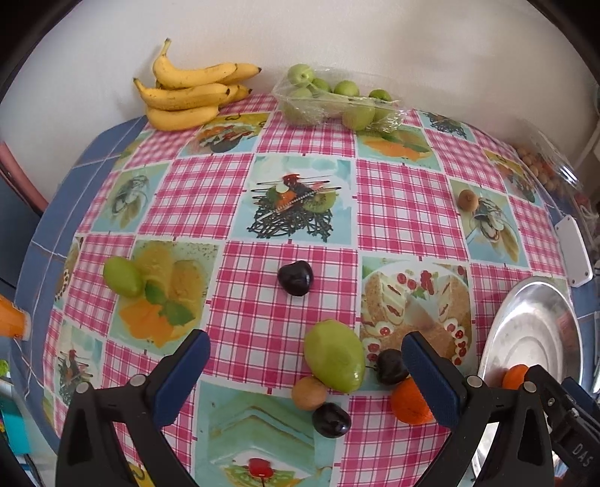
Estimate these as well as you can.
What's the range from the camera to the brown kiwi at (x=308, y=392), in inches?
5.4 inches
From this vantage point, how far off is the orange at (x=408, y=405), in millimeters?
120 millimeters
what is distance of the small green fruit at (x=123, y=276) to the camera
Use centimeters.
16.8 centimeters
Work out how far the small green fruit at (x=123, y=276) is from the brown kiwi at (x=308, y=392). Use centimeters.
19.2 centimeters
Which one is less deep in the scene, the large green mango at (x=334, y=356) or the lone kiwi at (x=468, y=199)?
The large green mango
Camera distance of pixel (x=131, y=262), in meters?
0.182 meters
